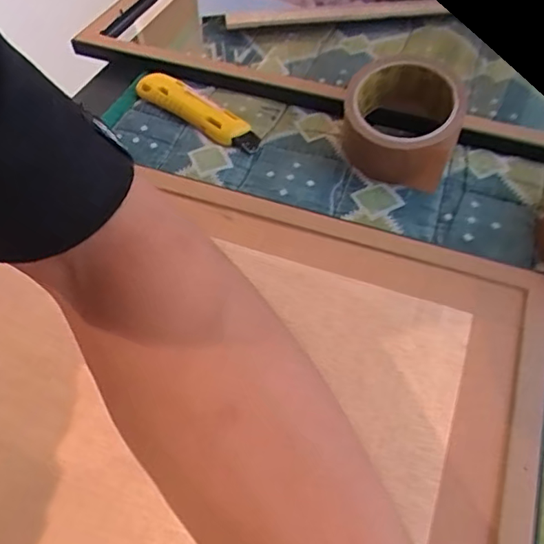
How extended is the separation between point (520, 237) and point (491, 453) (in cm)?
18.1

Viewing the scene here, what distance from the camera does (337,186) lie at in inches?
17.37

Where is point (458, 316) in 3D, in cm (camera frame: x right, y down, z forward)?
(12.3, 2.9, 34.9)

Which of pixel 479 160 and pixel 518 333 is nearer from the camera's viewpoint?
pixel 518 333

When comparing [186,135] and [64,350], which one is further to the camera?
[186,135]

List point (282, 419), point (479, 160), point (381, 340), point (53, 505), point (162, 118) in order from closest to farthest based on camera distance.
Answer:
point (282, 419), point (53, 505), point (381, 340), point (479, 160), point (162, 118)

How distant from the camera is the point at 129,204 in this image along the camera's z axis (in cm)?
18.7

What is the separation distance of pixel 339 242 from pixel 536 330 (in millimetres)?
143

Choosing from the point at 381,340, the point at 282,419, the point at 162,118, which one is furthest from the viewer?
the point at 162,118

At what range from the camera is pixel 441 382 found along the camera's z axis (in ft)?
1.052

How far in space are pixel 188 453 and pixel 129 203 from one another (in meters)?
0.087

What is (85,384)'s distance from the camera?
1.059ft

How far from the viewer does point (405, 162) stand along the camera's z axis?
1.366 feet

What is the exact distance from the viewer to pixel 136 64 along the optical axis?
1.787 ft

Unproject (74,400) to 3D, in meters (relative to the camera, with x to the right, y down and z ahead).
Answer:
(-0.120, 0.078, 0.321)

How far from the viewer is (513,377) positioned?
1.043 feet

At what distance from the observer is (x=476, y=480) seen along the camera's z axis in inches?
11.23

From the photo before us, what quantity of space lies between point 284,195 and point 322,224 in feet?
0.172

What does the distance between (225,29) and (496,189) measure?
35.2 cm

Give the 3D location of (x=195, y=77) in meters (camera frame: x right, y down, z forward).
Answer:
(-0.079, -0.200, 0.543)

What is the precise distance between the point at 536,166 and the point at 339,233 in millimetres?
189

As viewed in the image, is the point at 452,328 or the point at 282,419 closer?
the point at 282,419

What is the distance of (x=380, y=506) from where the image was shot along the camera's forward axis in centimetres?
16.0
